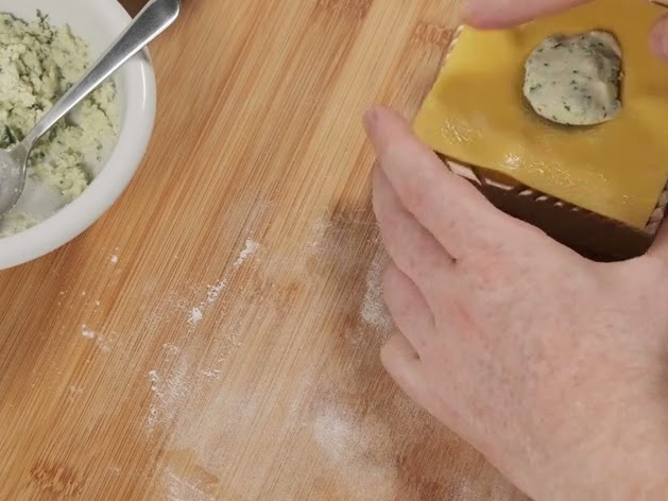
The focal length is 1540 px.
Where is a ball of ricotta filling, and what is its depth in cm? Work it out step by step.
Pixel: (576, 79)
Edge pixels: (524, 96), (620, 62)
Size in pixels = sqrt((620 - 524)^2 + (96 - 62)^2) = 102 px
Physical size ≈ 4.1 cm
Depth = focal length * physical size / size in pixels = 1540 * 4.1 / 102 = 61.9 cm
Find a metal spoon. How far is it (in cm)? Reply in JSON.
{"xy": [5, 168], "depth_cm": 60.7}
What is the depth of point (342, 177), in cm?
65.6
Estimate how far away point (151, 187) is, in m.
0.652
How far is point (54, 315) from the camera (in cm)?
63.6
